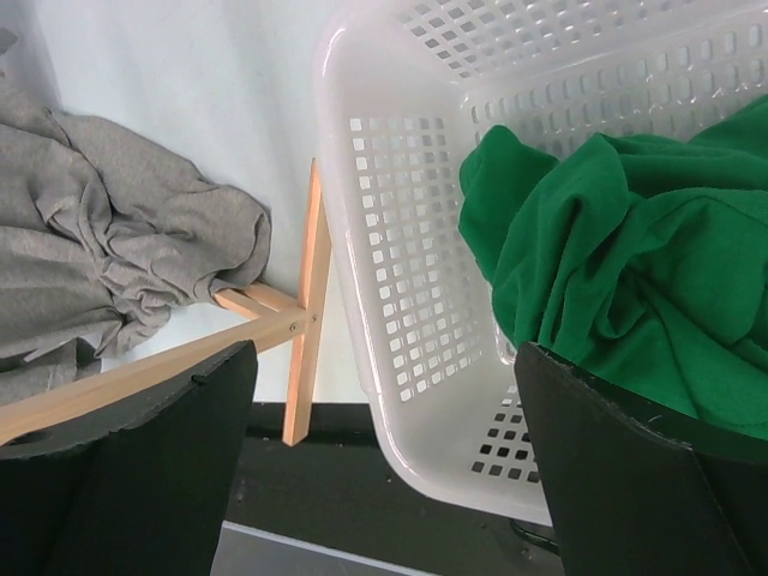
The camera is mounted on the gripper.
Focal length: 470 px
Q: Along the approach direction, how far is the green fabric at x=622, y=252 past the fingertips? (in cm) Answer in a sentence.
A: Along the gripper's pointing direction, the green fabric at x=622, y=252 lies ahead of the fingertips by 2.6 centimetres.
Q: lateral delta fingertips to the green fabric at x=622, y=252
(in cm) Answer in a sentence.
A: To line the gripper up with the green fabric at x=622, y=252, it needs to move 7.8 centimetres right.
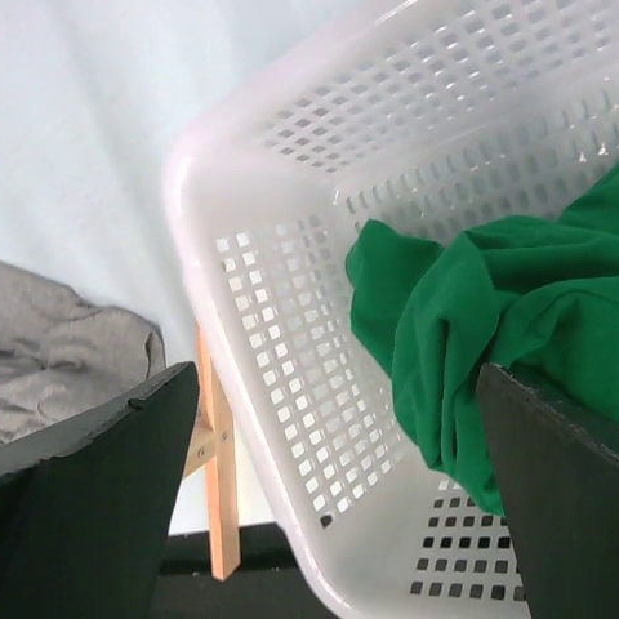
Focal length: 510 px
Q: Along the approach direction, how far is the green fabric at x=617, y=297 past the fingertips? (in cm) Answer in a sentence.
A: Along the gripper's pointing direction, the green fabric at x=617, y=297 lies ahead of the fingertips by 2.2 centimetres.
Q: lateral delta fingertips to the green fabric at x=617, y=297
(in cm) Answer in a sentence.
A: To line the gripper up with the green fabric at x=617, y=297, it needs to move 8.8 centimetres right.
